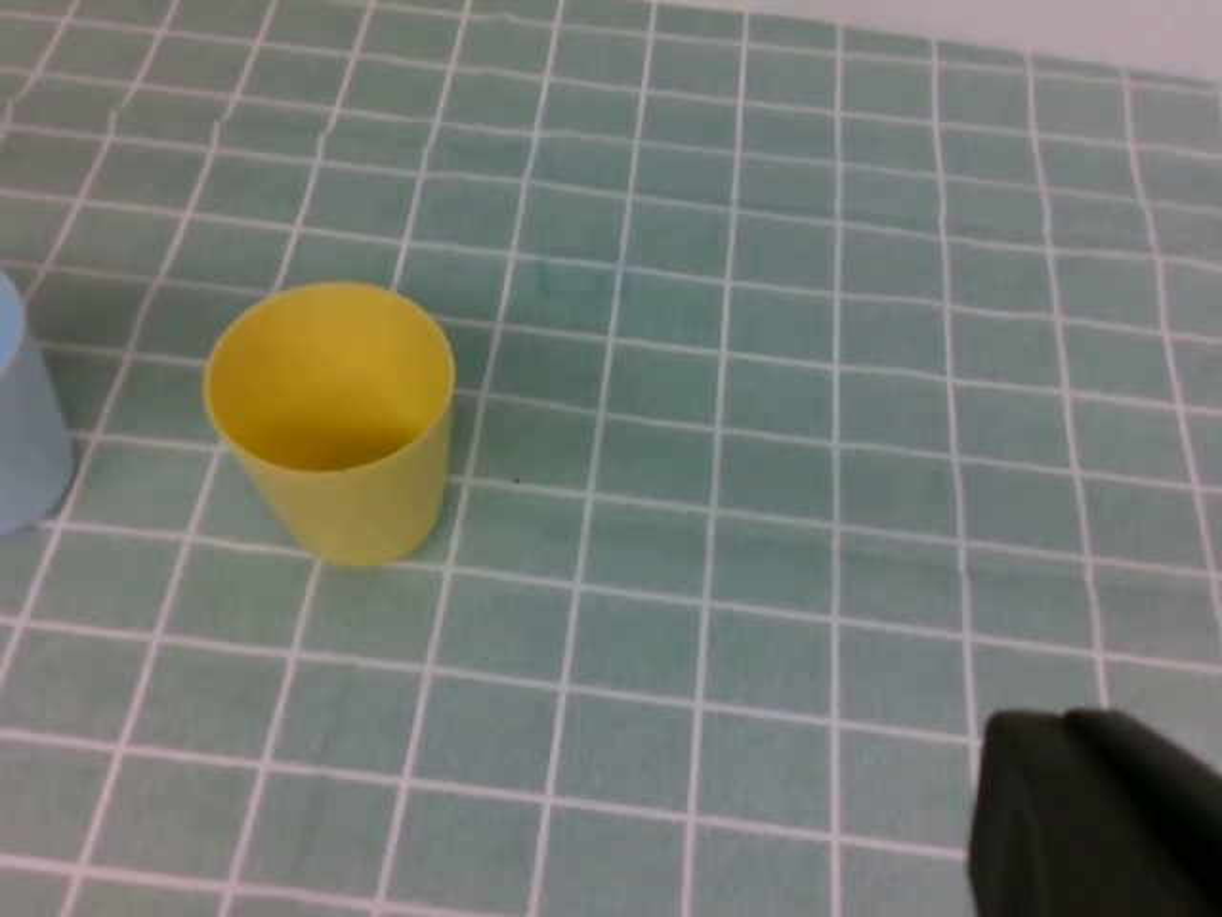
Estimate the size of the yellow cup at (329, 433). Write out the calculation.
Actual span ≈ 10.0 cm
Opposite edges: (329, 283), (329, 560)
Apparent span = 560 - 283 = 277 px
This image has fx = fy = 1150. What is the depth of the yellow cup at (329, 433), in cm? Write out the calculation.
Distance = focal length · actual span / apparent span = 1150 · 10.0 / 277 = 41.5 cm
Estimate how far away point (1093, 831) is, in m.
0.09
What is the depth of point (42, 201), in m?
0.52
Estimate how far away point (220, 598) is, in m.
0.42
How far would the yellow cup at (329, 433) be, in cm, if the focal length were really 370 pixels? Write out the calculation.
Distance = focal length · actual span / apparent span = 370 · 10.0 / 277 = 13.4 cm
